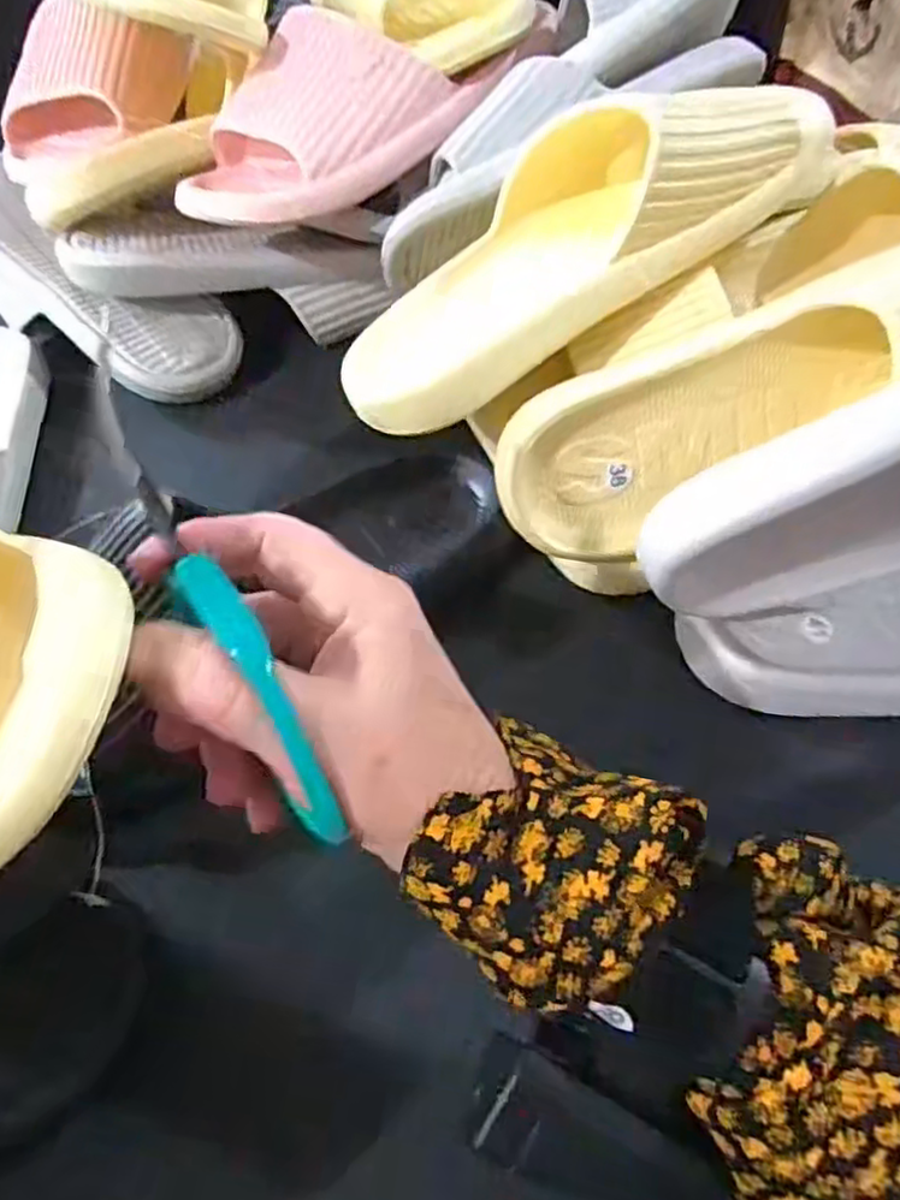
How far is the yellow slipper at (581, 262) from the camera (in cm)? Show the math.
Edge pixels: (344, 396), (818, 97)
Physical size across the view ≈ 24.7 cm
Size in pixels = √((818 - 344)² + (396 - 97)²) = 560 px
Focal length ≈ 810 px
Depth = focal length · physical size / size in pixels = 810 · 24.7 / 560 = 35.7 cm
